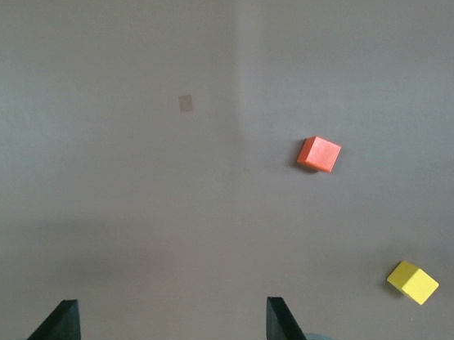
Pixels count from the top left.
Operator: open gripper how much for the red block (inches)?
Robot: Around 2.4 inches
